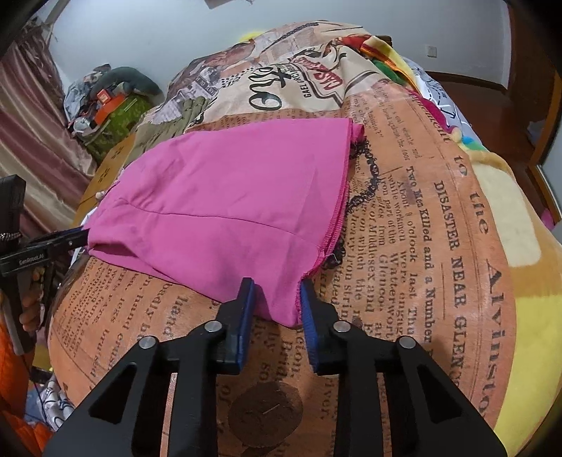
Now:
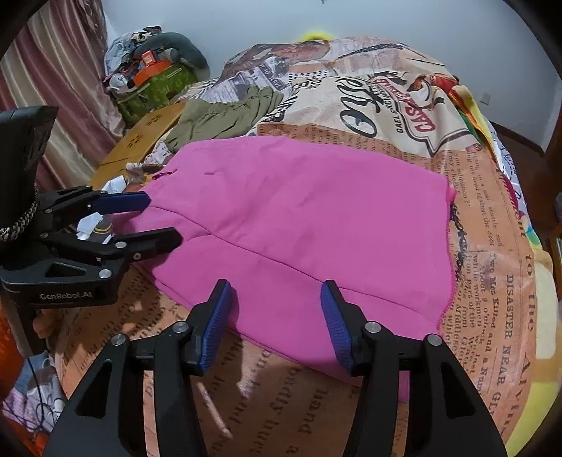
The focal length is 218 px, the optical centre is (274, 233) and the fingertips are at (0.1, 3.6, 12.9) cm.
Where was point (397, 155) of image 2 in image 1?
[302, 116]
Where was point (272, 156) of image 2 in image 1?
[180, 147]
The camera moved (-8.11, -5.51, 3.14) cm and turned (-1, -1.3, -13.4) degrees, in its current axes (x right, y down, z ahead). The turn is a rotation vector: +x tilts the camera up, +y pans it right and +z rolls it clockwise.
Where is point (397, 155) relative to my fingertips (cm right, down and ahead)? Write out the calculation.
Match in image 1: (302, 116)
Lens distortion: too large to triangulate
Depth by eye: about 25.5 cm
Right of the camera: about 17.1 cm
Down from the camera: about -10.8 cm
From the fingertips = (right, down, depth) - fingertips = (17.1, -10.8, 25.5) - (0.1, 3.6, 12.9) = (17.0, -14.4, 12.6) cm
Between the fingers? no
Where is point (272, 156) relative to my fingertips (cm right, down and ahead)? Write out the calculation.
Match in image 1: (180, 147)
Lens distortion: too large to triangulate
Depth by eye: about 20.4 cm
Right of the camera: about -0.2 cm
Down from the camera: about -7.6 cm
From the fingertips = (right, down, depth) - fingertips = (-0.2, -7.6, 20.4) - (0.1, 3.6, 12.9) = (-0.3, -11.2, 7.5) cm
Between the fingers? no
